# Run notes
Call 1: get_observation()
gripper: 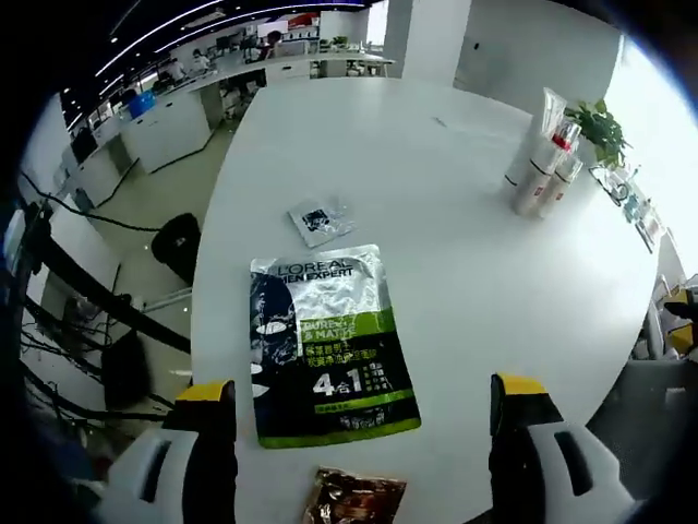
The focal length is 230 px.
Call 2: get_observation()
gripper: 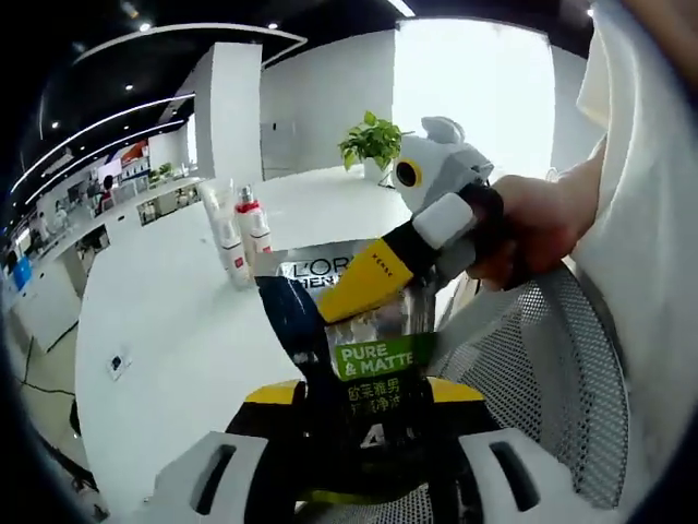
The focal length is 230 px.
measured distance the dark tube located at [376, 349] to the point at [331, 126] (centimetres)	318.1
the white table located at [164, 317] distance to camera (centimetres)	27.9
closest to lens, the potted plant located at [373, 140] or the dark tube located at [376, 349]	dark tube
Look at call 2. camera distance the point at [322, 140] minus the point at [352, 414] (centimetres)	260.7
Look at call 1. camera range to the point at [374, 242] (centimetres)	21.8
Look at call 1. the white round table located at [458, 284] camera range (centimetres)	19.9
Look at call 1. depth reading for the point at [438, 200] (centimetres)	25.9
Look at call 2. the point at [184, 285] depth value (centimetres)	35.6
